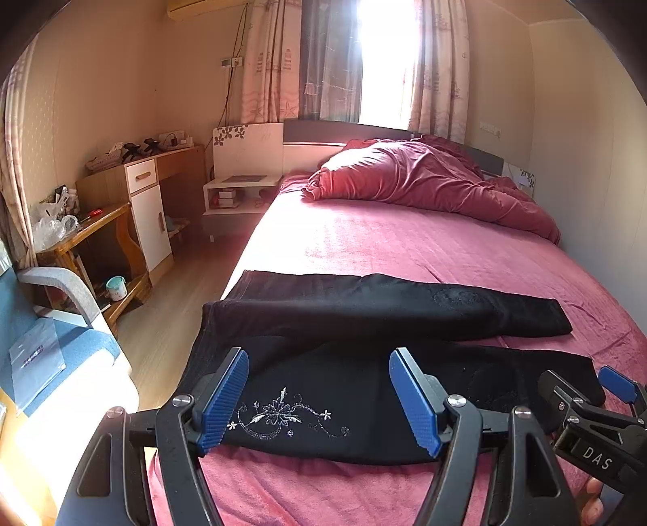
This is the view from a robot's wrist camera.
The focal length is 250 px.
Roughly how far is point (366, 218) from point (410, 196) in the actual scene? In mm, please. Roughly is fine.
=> 357 millimeters
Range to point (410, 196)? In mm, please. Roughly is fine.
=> 1071 millimeters
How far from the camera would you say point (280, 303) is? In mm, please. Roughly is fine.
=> 419 millimeters
